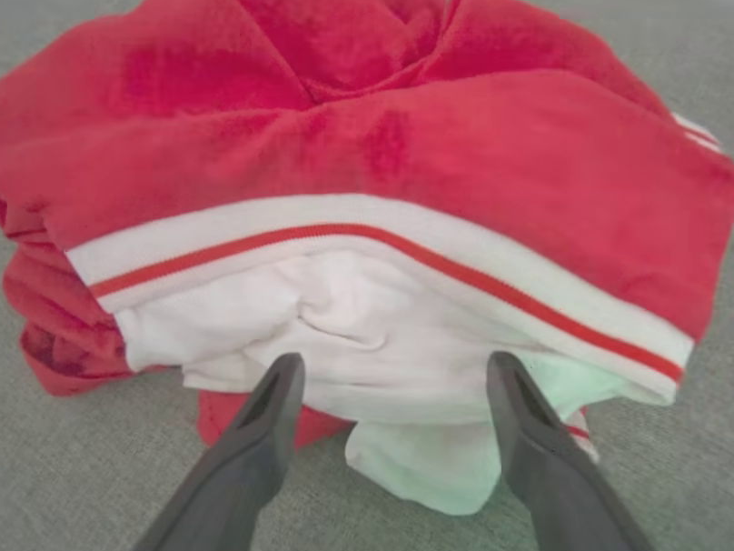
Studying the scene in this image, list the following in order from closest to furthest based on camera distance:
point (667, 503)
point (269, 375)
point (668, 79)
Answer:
point (269, 375) → point (667, 503) → point (668, 79)

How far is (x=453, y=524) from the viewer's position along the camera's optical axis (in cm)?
13.2

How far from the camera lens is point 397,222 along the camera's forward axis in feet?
0.348

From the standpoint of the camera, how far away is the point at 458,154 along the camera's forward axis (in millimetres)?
104

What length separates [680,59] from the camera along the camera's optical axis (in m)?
0.216

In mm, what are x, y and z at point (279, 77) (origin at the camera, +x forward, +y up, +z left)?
(126, 54, 24)

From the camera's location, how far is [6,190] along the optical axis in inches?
4.62

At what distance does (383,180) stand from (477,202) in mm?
22

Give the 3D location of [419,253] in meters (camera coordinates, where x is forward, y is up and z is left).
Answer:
(0.105, 0.005, -0.012)

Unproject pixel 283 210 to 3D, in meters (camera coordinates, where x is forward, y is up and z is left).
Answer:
(0.111, 0.016, 0.020)

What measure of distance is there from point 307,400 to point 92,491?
9.1cm

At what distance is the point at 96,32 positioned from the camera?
0.413 feet

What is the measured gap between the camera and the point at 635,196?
10.3 centimetres

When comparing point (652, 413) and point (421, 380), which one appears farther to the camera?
point (652, 413)

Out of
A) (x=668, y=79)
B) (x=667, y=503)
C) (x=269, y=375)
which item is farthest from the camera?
(x=668, y=79)

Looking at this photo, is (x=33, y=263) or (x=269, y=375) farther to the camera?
(x=33, y=263)

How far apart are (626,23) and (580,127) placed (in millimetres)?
181

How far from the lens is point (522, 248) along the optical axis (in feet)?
0.327

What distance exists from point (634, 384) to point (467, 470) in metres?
0.046

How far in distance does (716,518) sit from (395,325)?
0.112 m

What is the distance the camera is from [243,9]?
0.401 ft

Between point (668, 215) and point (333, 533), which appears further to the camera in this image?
point (333, 533)

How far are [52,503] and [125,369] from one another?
5.1 centimetres
